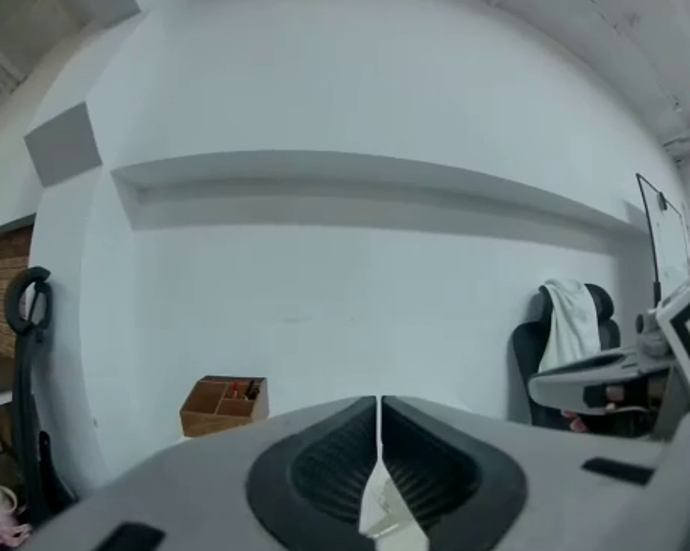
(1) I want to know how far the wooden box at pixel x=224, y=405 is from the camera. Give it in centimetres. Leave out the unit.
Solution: 50.4
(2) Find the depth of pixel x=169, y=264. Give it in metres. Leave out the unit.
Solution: 0.646
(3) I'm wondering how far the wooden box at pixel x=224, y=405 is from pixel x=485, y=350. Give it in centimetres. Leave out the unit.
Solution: 82.8
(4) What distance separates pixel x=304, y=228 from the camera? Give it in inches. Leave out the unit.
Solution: 27.2
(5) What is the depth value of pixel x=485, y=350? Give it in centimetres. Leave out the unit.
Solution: 69.1
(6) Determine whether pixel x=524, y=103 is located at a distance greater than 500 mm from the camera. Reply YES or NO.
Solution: YES
